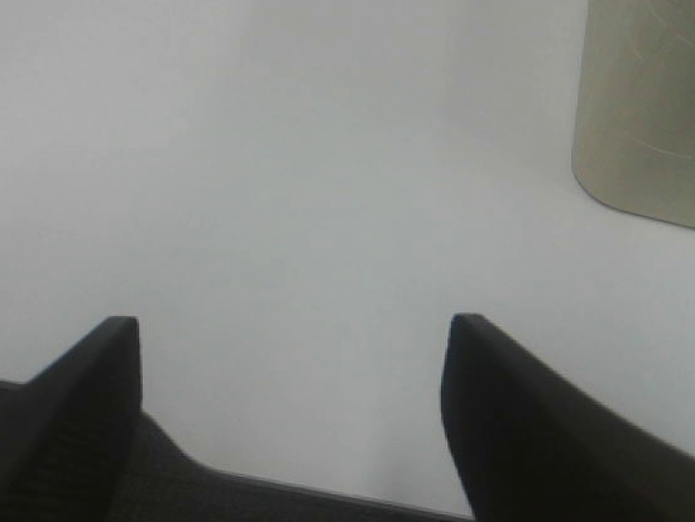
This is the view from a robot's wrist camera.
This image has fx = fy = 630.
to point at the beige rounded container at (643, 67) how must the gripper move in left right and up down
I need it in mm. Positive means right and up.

[172, 21]

